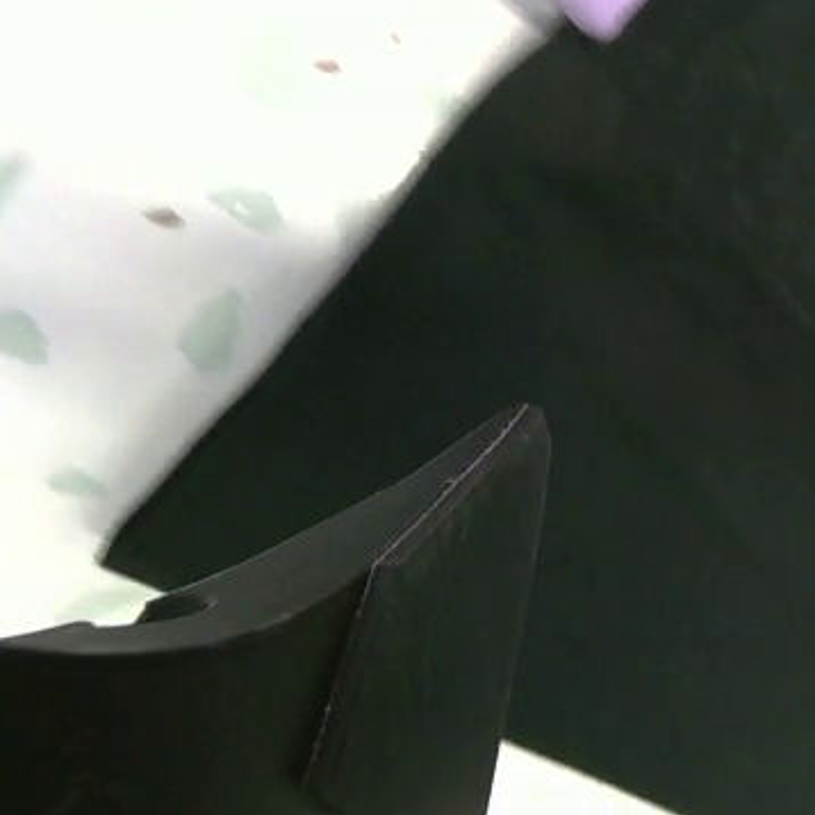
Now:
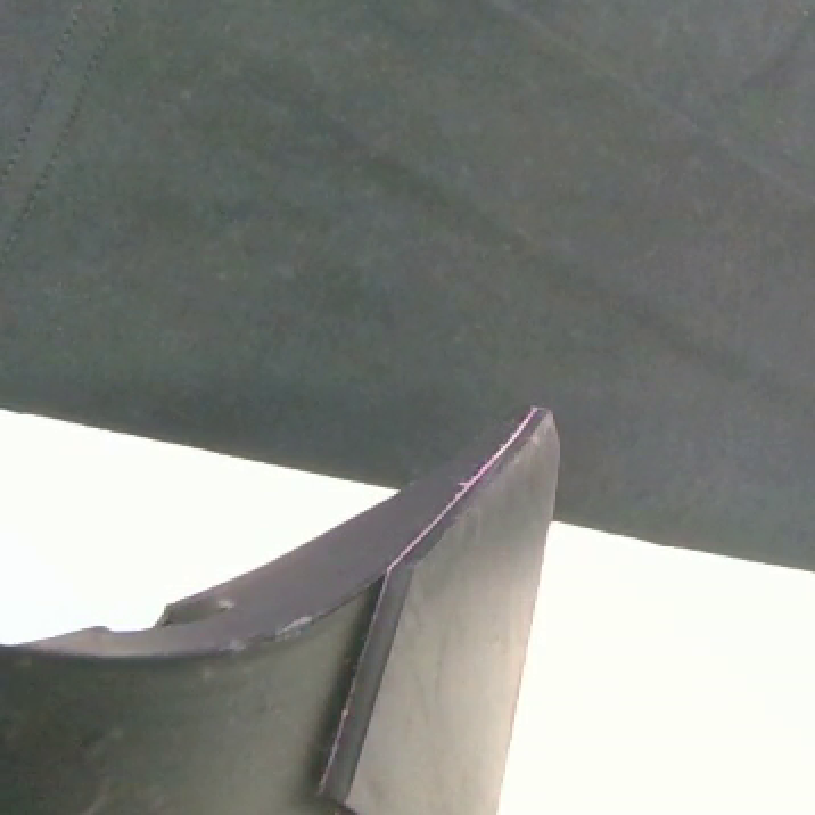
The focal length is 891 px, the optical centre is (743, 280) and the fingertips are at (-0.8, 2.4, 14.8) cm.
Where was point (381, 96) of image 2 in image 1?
[659, 372]
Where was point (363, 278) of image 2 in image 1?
[583, 543]
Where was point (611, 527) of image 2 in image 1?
out of view
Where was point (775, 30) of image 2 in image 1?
out of view
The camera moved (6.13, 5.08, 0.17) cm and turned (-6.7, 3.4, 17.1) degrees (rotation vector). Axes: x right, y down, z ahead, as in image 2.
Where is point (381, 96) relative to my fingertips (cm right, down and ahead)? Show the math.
Same point in image 1: (659, 372)
Lens distortion: small
With the camera's turn undone = (659, 372) rotated by (6.7, -3.4, -17.1) degrees = (622, 298)
Disparity in x = 622 - 381 = 241 px
Pixels from centre = 622 - 743 = -121 px
Depth = (focal length · move right - pixels from centre · move ahead) / disparity = (891 · 6.13 - (-121) · 0.17) / 241 = (5461.83 - (-20.57)) / 241 = 5482.4 / 241 = 22.7 cm
Right of the camera = (x - centre x) · depth / focal length = (381 - 743) · 22.7 / 891 = -9.2 cm
Down from the camera = (y - centre y) · depth / focal length = (96 - 280) · 22.7 / 891 = -4.7 cm
Offset = (right, down, depth) - fingertips = (-9.2, -4.7, 22.7) - (-0.8, 2.4, 14.8) = (-8.4, -7.1, 7.9) cm
Between the fingers? no
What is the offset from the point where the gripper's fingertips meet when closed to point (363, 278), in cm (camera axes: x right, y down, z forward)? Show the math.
Same point in image 1: (583, 543)
Lens distortion: small
With the camera's turn undone = (583, 543) rotated by (6.7, -3.4, -17.1) degrees = (602, 478)
Disparity in x = 602 - 363 = 239 px
Pixels from centre = 602 - 743 = -141 px
Depth = (focal length · move right - pixels from centre · move ahead) / disparity = (891 · 6.13 - (-141) · 0.17) / 239 = (5461.83 - (-23.97)) / 239 = 5485.8 / 239 = 23.0 cm
Right of the camera = (x - centre x) · depth / focal length = (363 - 743) · 23.0 / 891 = -9.8 cm
Down from the camera = (y - centre y) · depth / focal length = (278 - 280) · 23.0 / 891 = -0.1 cm
Offset = (right, down, depth) - fingertips = (-9.8, -0.1, 23.0) - (-0.8, 2.4, 14.8) = (-9.0, -2.5, 8.2) cm
Between the fingers? no
